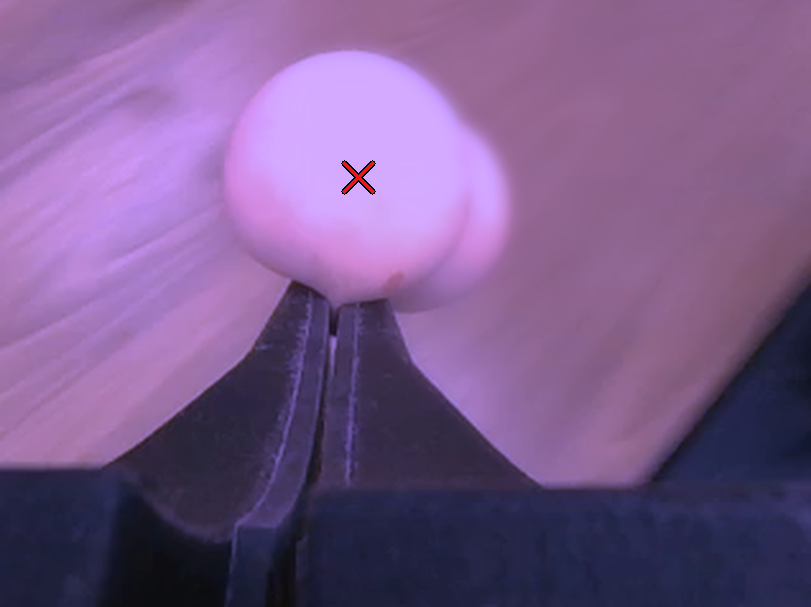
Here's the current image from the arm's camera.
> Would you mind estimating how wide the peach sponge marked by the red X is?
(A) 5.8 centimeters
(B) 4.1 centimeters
(B) 4.1 centimeters
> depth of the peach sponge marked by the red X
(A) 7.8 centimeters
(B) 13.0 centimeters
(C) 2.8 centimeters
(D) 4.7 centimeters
(B) 13.0 centimeters
